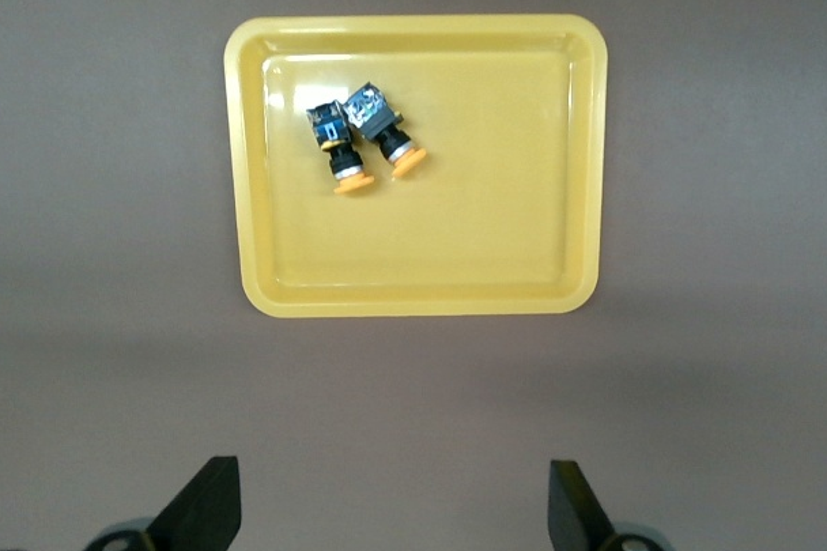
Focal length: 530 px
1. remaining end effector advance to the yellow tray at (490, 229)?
358 millimeters
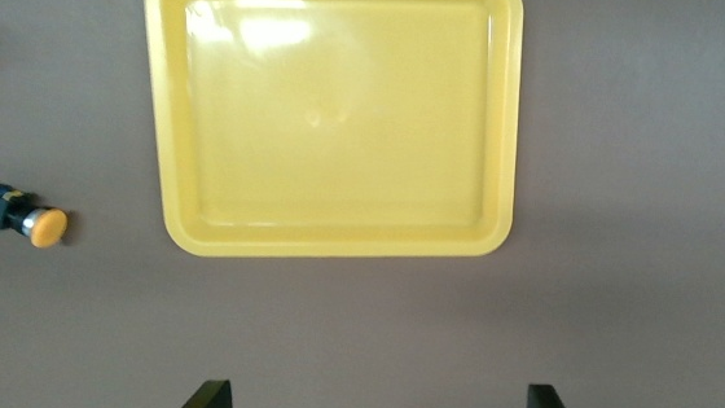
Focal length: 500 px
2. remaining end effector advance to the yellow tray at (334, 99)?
345 millimeters
